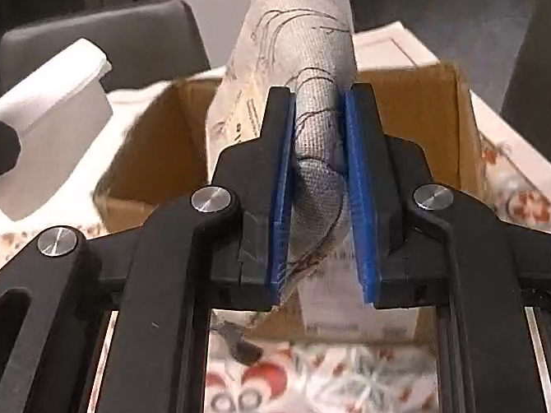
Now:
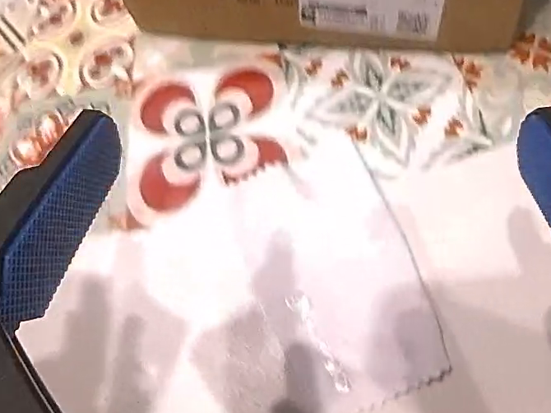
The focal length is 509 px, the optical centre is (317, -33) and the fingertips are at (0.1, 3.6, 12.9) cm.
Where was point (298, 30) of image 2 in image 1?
[304, 336]
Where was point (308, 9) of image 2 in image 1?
[311, 326]
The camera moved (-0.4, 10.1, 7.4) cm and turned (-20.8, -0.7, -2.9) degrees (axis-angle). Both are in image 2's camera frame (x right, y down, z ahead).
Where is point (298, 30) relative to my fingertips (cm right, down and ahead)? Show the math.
Same point in image 1: (304, 336)
Lens distortion: too large to triangulate
Depth ≈ 27.8 cm
Right of the camera = (x - centre x) × depth / focal length = (298 - 317) × 27.8 / 509 = -1.0 cm
Down from the camera = (y - centre y) × depth / focal length = (30 - (-33)) × 27.8 / 509 = 3.4 cm
From the fingertips = (right, down, depth) - fingertips = (-1.0, 3.4, 27.8) - (0.1, 3.6, 12.9) = (-1.1, -0.2, 14.9) cm
Between the fingers? no
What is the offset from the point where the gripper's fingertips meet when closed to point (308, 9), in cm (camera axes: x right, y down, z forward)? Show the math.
Same point in image 1: (311, 326)
Lens distortion: too large to triangulate
Depth ≈ 26.5 cm
Right of the camera = (x - centre x) × depth / focal length = (308 - 317) × 26.5 / 509 = -0.5 cm
Down from the camera = (y - centre y) × depth / focal length = (9 - (-33)) × 26.5 / 509 = 2.2 cm
From the fingertips = (right, down, depth) - fingertips = (-0.5, 2.2, 26.5) - (0.1, 3.6, 12.9) = (-0.6, -1.4, 13.6) cm
Between the fingers? no
